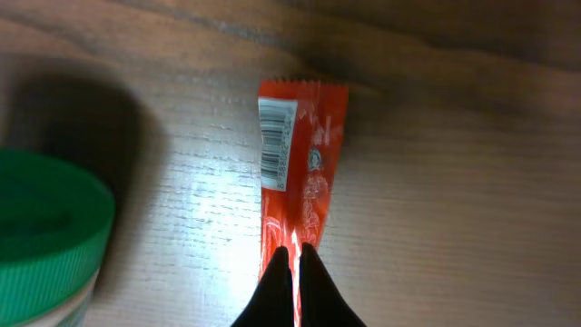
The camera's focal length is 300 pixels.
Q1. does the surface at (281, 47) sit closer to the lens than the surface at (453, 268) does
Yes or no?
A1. yes

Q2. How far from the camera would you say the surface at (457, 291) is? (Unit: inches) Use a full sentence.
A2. From the lens, the surface at (457, 291) is about 5.5 in away.

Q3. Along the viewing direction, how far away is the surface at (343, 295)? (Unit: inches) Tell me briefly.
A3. The camera depth at the surface at (343, 295) is 5.6 in.

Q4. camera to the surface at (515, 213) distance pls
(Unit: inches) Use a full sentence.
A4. Measured from the camera, the surface at (515, 213) is 5.0 in away.

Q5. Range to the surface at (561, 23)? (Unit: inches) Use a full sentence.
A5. The photo places the surface at (561, 23) at a depth of 4.1 in.

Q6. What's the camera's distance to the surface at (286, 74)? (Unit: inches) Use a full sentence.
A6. The estimated depth of the surface at (286, 74) from the camera is 4.4 in.

